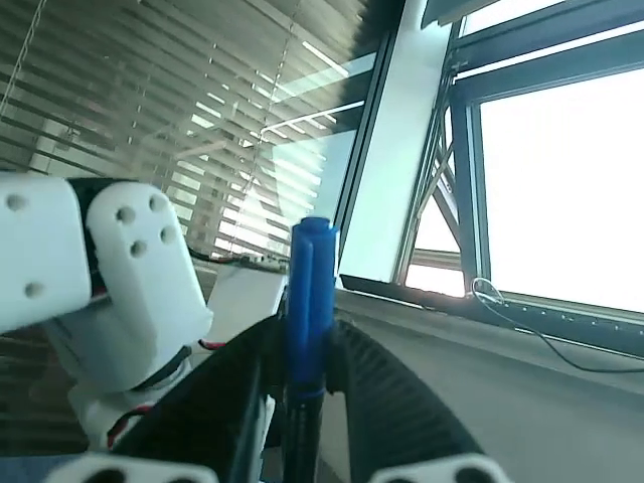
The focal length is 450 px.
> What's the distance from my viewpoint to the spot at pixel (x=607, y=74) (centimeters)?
64.5 cm.
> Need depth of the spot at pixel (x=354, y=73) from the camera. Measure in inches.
29.2 in.
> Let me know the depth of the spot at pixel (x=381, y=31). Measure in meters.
0.764 m.
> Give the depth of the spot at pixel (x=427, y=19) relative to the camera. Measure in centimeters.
72.0 cm.
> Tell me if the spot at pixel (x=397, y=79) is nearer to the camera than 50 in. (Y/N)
Y.
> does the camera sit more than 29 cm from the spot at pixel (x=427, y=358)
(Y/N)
Y.
